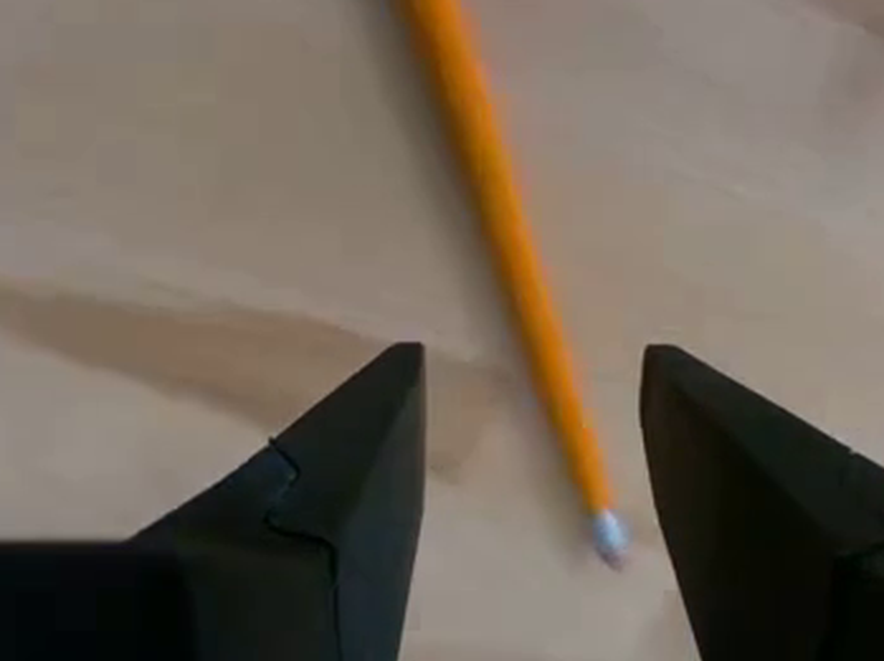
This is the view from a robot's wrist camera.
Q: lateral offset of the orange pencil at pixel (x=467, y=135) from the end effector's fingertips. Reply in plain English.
Close to 1.0 cm to the left.
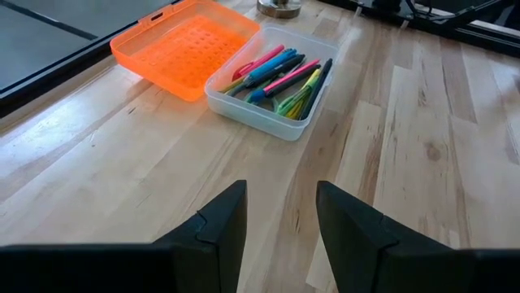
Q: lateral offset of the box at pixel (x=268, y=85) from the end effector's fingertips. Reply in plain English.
Close to 0.2 cm to the left.
